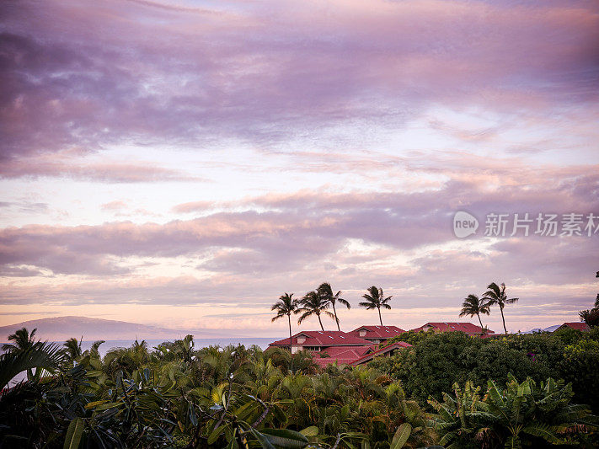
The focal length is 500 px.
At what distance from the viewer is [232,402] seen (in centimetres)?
348

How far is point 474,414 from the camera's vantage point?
42.6 feet

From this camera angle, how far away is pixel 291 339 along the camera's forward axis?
5978 centimetres

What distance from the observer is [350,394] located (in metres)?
5.78

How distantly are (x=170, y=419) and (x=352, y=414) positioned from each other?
1.77 m

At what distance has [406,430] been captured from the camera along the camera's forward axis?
3.96m

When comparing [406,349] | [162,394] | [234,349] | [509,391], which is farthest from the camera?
[406,349]

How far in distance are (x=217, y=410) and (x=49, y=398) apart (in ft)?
3.42

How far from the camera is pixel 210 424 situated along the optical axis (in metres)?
3.04

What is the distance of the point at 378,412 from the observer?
4817mm

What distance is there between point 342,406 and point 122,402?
239 centimetres

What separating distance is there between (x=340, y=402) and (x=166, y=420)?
2.61m

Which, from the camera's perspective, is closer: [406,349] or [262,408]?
[262,408]

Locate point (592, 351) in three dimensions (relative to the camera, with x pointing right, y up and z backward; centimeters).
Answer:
(1283, -558, -2163)

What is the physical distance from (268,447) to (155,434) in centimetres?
109

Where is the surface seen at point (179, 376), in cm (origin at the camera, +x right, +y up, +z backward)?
(-256, -325, -1058)

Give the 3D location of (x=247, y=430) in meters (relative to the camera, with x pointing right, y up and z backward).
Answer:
(-0.28, -1.12, -2.71)

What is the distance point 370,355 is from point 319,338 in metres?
25.1

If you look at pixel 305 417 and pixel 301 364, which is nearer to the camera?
pixel 305 417

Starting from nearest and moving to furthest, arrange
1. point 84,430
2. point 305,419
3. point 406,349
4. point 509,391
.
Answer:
point 84,430 → point 305,419 → point 509,391 → point 406,349

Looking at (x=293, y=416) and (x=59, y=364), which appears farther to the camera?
(x=293, y=416)

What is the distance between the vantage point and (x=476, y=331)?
71.3 meters

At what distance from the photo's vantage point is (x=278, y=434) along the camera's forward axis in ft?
7.93
